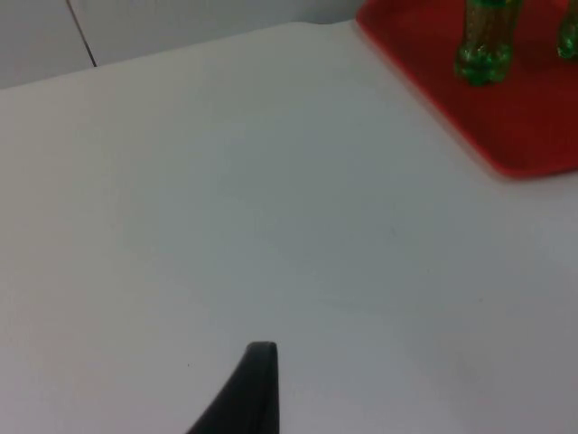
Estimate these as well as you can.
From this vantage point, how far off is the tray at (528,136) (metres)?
The camera is 0.565 m from the tray at (528,136).
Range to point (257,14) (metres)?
Around 0.729 m.
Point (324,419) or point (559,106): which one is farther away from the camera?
Point (559,106), I'd say.
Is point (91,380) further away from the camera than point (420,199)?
no
